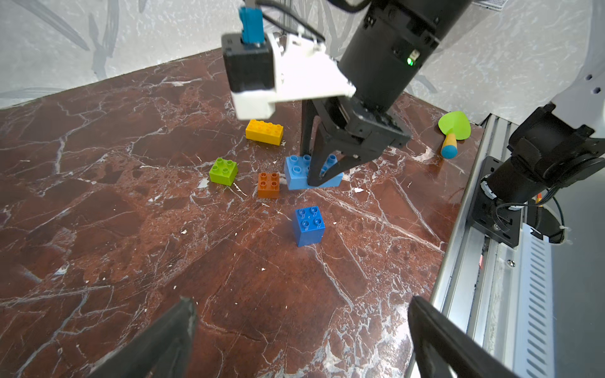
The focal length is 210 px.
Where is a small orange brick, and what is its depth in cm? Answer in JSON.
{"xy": [267, 179], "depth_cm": 32.4}
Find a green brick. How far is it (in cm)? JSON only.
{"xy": [223, 171], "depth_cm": 31.5}
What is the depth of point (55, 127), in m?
0.36
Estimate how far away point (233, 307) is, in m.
0.23
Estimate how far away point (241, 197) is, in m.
0.32
